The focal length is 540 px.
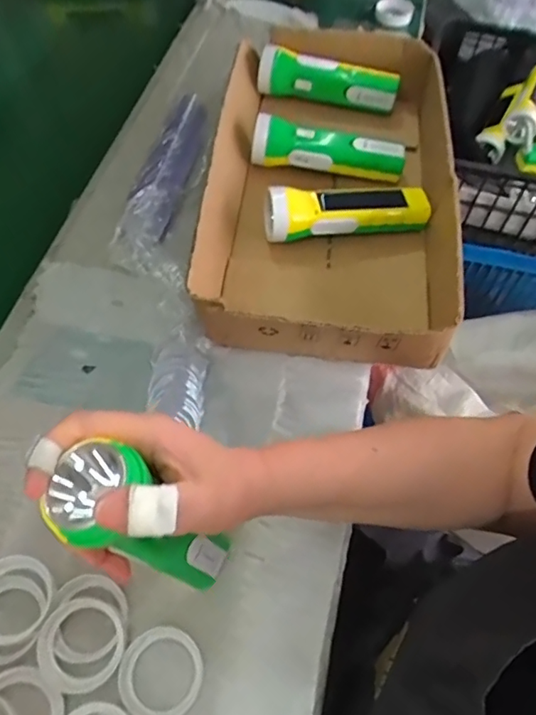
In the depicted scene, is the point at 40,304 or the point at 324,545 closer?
the point at 324,545

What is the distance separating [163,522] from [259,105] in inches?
22.27

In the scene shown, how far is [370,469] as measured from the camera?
0.341 m

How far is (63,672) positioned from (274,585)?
14.7 cm

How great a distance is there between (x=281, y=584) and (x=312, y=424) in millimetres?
130

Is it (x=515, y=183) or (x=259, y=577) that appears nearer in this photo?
(x=259, y=577)

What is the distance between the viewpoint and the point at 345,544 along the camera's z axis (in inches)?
15.92

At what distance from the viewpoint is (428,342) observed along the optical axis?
430 millimetres

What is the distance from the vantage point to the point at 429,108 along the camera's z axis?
614 mm

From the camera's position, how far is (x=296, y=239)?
21.55 inches

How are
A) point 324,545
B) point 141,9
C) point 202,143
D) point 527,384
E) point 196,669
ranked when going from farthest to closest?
point 141,9 > point 527,384 > point 202,143 > point 324,545 > point 196,669

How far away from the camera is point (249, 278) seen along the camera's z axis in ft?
1.701

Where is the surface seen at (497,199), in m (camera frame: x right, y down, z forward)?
(0.331, -0.229, 0.773)

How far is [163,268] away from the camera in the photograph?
515 millimetres

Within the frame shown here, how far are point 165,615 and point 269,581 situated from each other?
0.248 feet

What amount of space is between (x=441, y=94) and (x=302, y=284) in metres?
0.271

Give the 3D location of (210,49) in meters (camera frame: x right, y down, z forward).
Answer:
(-0.078, -0.421, 0.731)

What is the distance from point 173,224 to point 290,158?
153 mm

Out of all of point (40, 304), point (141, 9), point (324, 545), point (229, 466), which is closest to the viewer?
point (229, 466)

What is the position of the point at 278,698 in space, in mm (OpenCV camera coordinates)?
(7, 223, 350)

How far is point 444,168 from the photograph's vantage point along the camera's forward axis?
1.731 feet

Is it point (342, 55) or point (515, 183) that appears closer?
point (342, 55)

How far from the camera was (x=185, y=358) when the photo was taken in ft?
1.523
